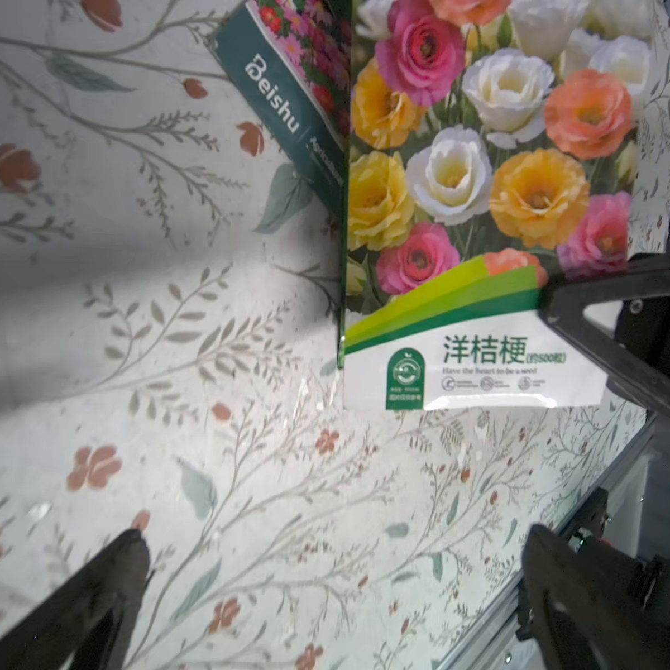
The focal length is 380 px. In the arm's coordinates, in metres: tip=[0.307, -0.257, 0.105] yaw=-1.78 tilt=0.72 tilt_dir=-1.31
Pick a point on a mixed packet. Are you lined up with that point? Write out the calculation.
Mixed packet: at (477, 174)
Where the gripper would land, going straight down: (210, 437)
Gap right in the image ≈ 0.086 m
Gap up in the image ≈ 0.098 m
Image right, in the arm's axes = (cos(yaw), sin(yaw)) = (cos(-1.78), sin(-1.78)) = (-0.208, -0.978)
Image up, in the arm's axes = (-sin(yaw), cos(yaw)) = (0.978, -0.208)
Move = gap right × image right + gap up × image up = 0.086 × (-0.208, -0.978) + 0.098 × (0.978, -0.208) = (0.078, -0.104) m
Goal = tip + move = (0.307, -0.257) + (0.078, -0.104) = (0.385, -0.361) m
Distance to move = √(0.078² + (-0.104)²) = 0.130 m
Lined up (within 0.02 m)? 0.130 ≥ 0.02, so no
